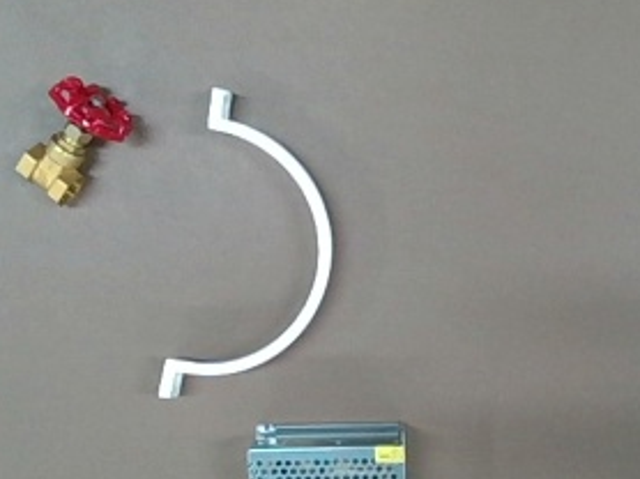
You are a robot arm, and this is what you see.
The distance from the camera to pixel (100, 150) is 59.5 centimetres.
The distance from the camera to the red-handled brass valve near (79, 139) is 57.2 centimetres.
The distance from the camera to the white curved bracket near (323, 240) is 56.2 centimetres.
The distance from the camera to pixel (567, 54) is 56.9 centimetres.
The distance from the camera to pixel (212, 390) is 59.5 centimetres.
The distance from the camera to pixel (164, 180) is 59.2 centimetres.
